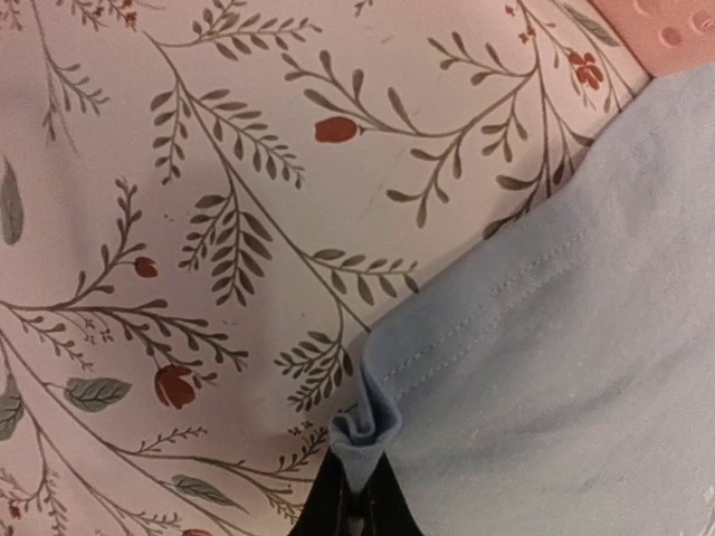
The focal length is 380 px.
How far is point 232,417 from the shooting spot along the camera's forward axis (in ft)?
0.307

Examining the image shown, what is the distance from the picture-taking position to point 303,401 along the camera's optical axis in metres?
0.096

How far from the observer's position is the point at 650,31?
0.300ft

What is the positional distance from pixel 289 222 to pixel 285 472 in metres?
0.070

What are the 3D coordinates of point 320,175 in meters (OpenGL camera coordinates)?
(-0.009, 0.022, -0.094)

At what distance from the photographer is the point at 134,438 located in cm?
9.0

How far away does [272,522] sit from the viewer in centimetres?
9.7

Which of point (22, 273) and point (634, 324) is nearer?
point (22, 273)

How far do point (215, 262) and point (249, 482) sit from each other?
2.52 inches

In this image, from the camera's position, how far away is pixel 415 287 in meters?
0.099

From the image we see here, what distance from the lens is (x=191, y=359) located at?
9.1cm

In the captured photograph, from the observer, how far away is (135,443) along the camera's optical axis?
0.294 feet

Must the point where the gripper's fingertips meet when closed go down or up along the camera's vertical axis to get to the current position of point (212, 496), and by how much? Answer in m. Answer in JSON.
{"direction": "down", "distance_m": 0.018}

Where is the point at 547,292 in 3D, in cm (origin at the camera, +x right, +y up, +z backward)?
(5.8, -0.9, -10.5)

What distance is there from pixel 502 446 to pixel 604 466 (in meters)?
0.058

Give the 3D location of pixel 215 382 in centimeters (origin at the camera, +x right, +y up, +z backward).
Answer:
(-3.7, -3.1, -9.3)

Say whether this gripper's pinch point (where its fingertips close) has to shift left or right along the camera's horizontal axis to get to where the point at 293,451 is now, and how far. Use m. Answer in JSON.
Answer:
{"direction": "left", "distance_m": 0.017}

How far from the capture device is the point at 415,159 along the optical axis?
97 mm

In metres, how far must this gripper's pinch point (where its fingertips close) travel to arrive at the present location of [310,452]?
0.013

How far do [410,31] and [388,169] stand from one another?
0.043 m

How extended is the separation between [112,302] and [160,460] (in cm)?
4.8

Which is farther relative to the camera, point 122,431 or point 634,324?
point 634,324

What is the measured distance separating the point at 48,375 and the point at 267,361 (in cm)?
7.0

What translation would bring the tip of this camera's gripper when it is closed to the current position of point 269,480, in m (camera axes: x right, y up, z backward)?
(-0.025, -0.011, -0.002)
